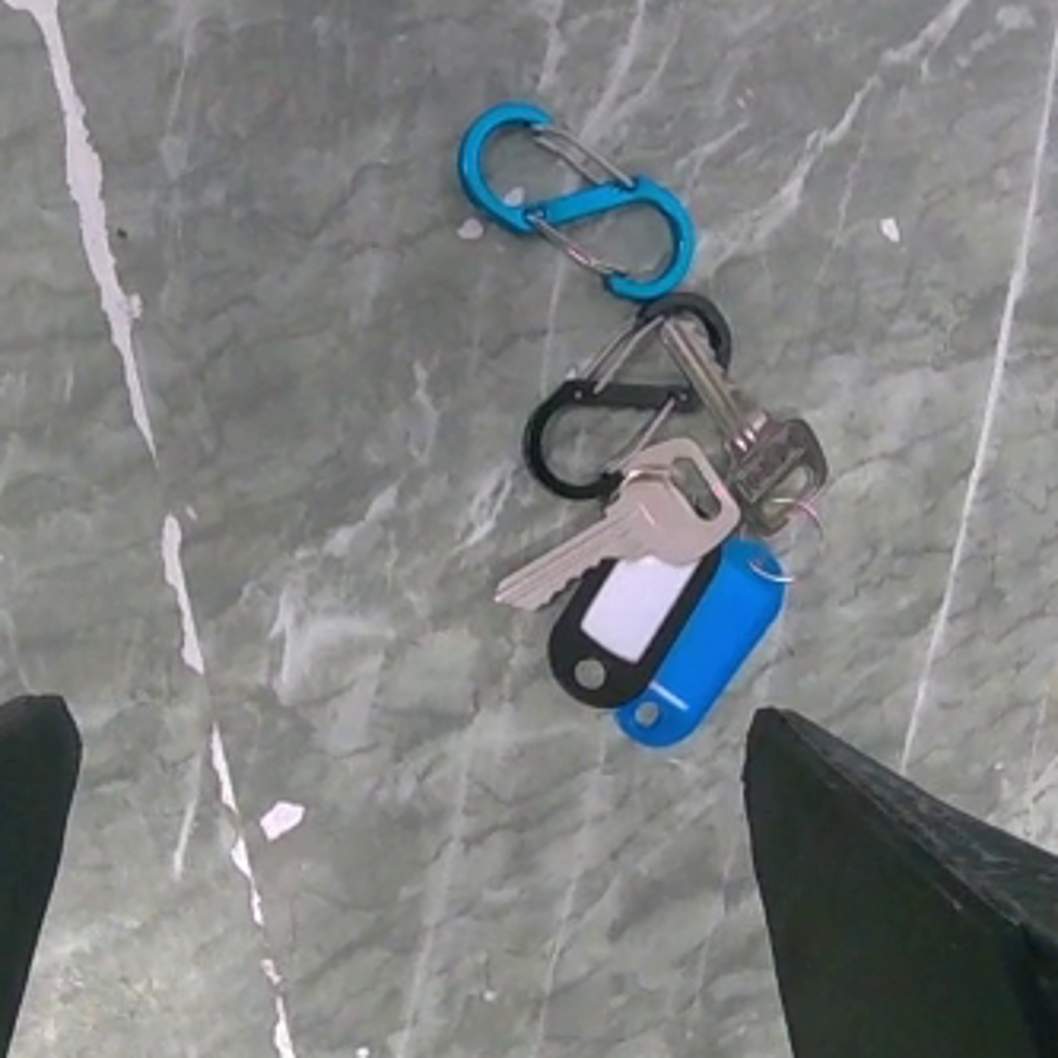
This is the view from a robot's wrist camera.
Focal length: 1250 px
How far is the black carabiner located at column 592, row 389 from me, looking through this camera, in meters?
0.248 meters
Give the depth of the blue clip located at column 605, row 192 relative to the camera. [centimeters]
24.3 centimeters
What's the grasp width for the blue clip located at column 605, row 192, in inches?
0.8 inches
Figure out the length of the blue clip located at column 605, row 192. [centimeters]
5.2 centimeters
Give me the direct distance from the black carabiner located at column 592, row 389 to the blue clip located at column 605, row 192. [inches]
1.5 inches
